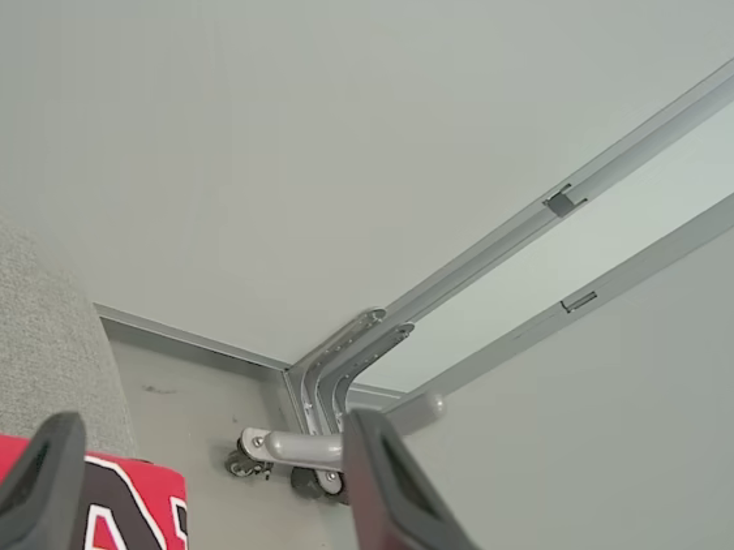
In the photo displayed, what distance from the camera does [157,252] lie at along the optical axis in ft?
2.21

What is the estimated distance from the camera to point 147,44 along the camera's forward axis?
0.51 meters

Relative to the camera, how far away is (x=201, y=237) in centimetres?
67.6

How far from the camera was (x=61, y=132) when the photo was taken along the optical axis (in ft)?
1.75

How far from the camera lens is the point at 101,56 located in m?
0.50

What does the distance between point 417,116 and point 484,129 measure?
0.07 metres

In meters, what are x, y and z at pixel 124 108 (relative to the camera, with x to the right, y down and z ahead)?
(-0.204, -0.143, 0.539)

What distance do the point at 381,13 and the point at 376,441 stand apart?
52.1 centimetres

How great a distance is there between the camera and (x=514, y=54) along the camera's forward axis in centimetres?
63.5

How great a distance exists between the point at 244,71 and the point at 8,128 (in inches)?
8.06

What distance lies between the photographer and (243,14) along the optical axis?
522 mm

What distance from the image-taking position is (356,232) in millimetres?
745

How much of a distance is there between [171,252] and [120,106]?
0.611 feet

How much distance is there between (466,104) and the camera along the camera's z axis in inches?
25.99

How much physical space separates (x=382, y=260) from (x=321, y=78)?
0.26m

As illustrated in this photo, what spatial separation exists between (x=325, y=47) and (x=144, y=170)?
0.621ft

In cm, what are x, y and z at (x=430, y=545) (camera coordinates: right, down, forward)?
(0.8, 3.3, 7.9)

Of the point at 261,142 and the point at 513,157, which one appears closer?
the point at 261,142

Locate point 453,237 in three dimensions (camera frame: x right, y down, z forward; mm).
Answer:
(93, -40, 804)
